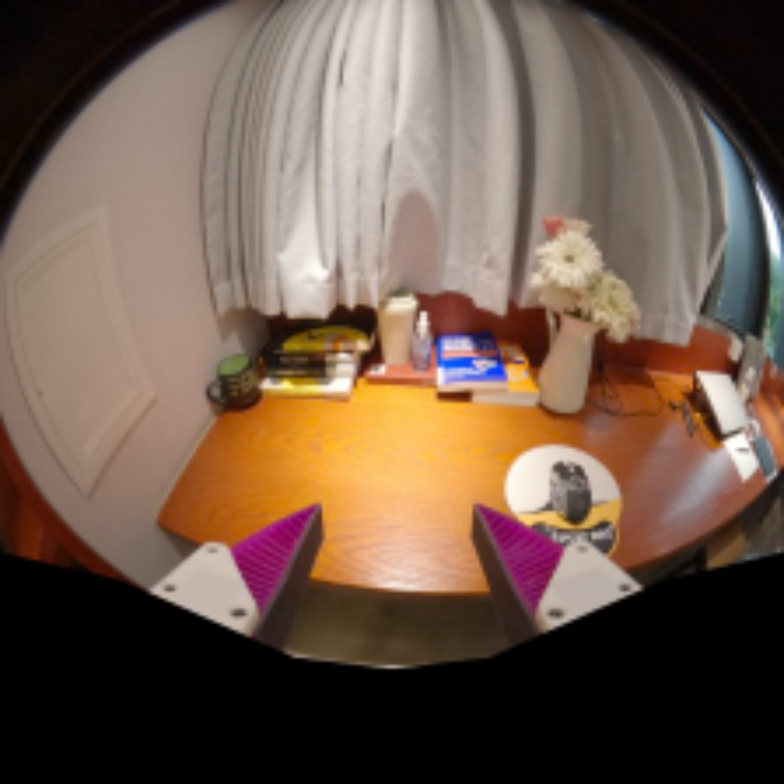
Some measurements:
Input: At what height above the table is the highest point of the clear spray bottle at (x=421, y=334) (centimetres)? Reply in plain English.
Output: Its top is 14.3 cm up.
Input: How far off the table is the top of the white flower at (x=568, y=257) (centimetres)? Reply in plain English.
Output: It reaches 36.2 cm.
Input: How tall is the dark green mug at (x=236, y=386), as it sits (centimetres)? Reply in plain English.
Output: It's 10.0 cm tall.
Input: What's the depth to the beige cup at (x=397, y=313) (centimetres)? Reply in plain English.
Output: It's roughly 62.1 cm from the lens.
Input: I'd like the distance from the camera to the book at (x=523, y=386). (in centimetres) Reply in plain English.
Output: Estimated at 61.5 cm.
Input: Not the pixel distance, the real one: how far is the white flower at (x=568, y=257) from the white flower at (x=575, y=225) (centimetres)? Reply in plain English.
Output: 8.1 cm or so.
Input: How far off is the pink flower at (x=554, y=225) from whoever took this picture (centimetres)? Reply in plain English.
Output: Maybe 42.6 cm.
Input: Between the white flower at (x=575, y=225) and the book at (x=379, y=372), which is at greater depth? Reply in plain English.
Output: The book is farther.
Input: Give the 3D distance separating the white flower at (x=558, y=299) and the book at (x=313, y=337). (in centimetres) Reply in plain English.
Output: It's about 53.3 cm.
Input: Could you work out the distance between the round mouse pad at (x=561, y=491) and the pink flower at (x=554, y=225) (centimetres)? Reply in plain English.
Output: Around 45.1 cm, point to point.
